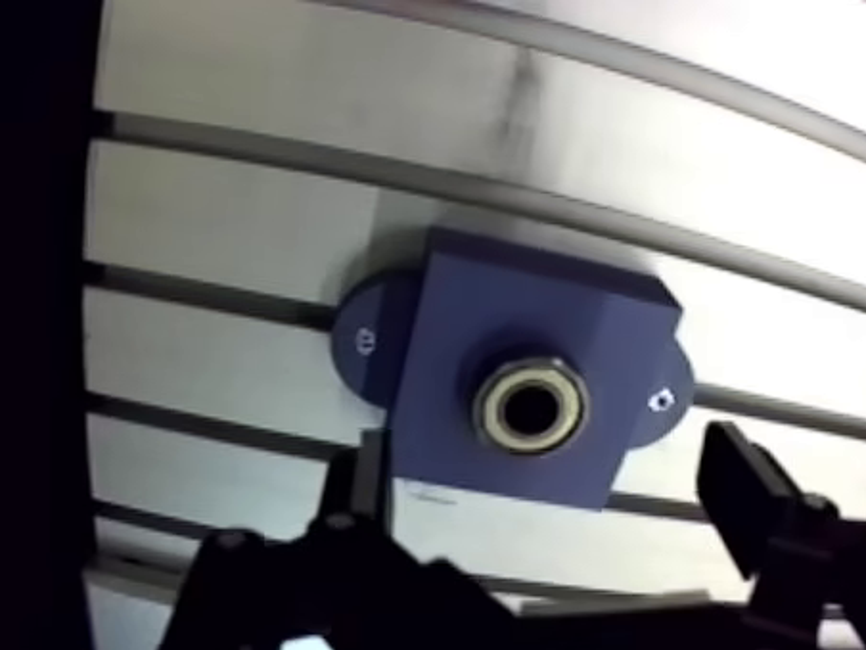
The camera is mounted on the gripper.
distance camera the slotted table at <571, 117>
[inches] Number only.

7.8

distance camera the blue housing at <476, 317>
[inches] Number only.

8.0

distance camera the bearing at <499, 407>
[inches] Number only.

8.1

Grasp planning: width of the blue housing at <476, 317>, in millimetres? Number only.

78

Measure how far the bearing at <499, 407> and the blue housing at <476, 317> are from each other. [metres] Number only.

0.026

